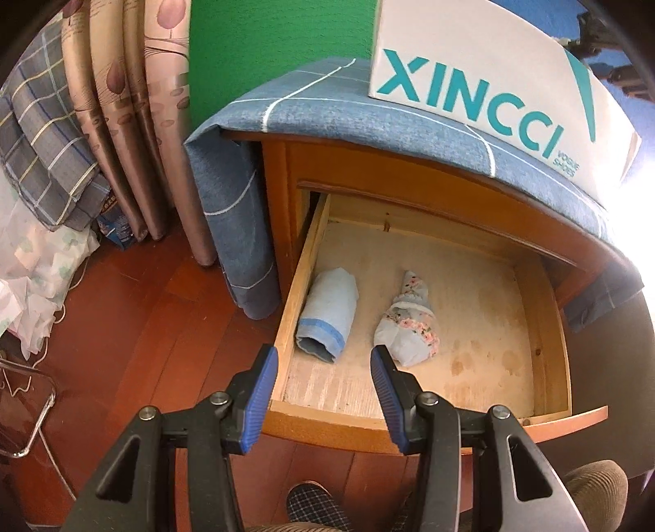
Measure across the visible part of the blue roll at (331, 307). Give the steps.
Actual size ≈ 10.1 cm
Edges: (313, 356), (345, 269)
Size in pixels = √((345 − 313)² + (356 − 269)²) = 93 px
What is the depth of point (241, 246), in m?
0.234
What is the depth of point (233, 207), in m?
0.192
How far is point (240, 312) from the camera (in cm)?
56.5
